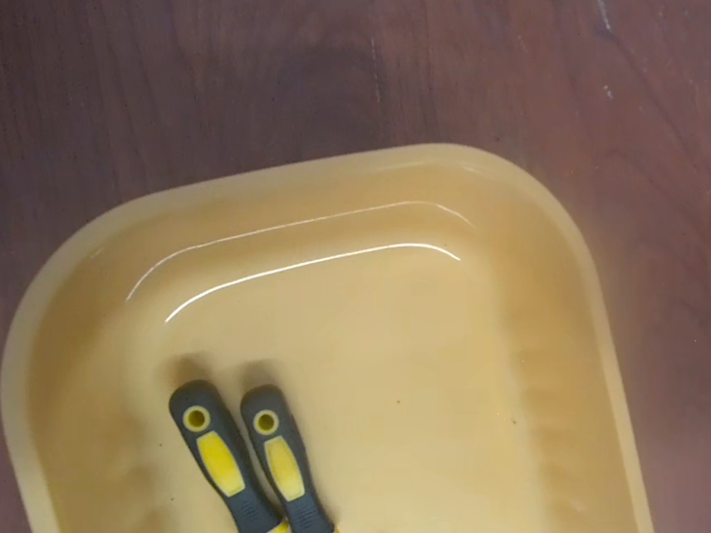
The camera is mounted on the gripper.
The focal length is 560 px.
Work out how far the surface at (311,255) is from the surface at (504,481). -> 11.9cm
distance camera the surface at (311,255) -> 22.7cm
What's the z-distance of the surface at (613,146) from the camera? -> 24.4cm
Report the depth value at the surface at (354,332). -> 22.6cm
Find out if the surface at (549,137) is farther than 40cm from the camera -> no
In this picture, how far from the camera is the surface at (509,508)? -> 22.2cm
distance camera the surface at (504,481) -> 22.3cm
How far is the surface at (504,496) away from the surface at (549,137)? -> 14.9cm
